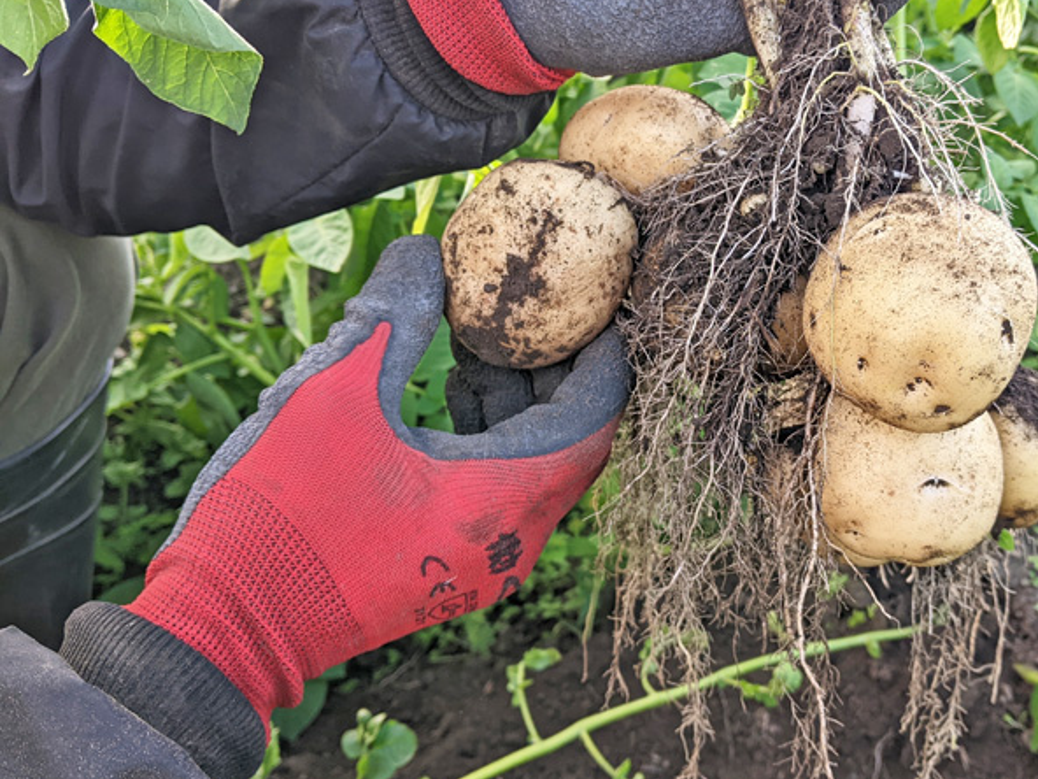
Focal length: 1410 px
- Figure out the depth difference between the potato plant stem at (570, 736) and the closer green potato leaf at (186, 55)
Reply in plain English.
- The offset in depth of the potato plant stem at (570, 736) relative to the green potato leaf at (186, 55) is 26.8 cm.
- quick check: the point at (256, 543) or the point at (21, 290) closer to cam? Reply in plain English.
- Measured from the camera, the closer of the point at (256, 543) and the point at (21, 290) is the point at (256, 543).
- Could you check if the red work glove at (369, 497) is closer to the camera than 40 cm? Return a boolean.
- False
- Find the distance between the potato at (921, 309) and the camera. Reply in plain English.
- From where the picture was taken, the potato at (921, 309) is about 47.8 cm away.
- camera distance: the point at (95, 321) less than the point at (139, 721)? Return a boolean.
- False
